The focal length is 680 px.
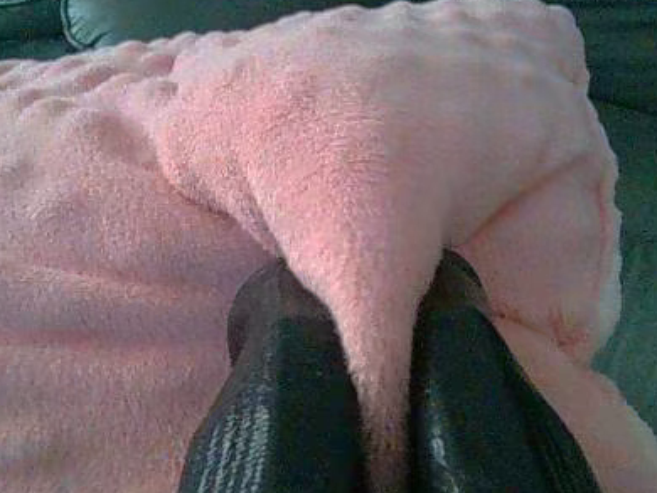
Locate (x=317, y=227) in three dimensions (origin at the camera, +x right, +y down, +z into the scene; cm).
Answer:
(-0.1, -0.2, 7.7)

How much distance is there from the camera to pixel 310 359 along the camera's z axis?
0.214 ft

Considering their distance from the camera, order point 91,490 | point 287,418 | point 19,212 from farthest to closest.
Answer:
1. point 19,212
2. point 91,490
3. point 287,418

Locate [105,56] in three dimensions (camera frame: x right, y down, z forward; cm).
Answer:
(-6.2, -5.3, 18.7)

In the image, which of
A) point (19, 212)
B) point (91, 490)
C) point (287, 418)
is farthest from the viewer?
point (19, 212)

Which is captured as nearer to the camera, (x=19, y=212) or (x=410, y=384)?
(x=410, y=384)

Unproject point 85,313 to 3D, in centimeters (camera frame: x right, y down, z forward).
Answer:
(-3.7, 1.0, 10.1)

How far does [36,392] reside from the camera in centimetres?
9.3

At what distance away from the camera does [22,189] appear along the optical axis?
0.398ft

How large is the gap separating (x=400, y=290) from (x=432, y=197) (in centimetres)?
1.8

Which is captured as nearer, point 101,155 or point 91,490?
point 91,490

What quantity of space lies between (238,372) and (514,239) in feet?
0.209

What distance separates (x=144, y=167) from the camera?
4.72 inches

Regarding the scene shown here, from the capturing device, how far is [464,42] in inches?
5.11

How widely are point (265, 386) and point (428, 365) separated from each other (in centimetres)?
1.6

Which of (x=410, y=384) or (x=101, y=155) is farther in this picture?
(x=101, y=155)

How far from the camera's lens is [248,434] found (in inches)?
2.37

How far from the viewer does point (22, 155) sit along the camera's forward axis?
0.131m

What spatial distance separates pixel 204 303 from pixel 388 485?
4.9cm

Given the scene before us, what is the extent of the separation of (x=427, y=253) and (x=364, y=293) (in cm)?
1.2

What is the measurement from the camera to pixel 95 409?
0.303 feet

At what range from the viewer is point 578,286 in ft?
0.411

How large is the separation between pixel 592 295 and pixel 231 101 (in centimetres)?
7.5
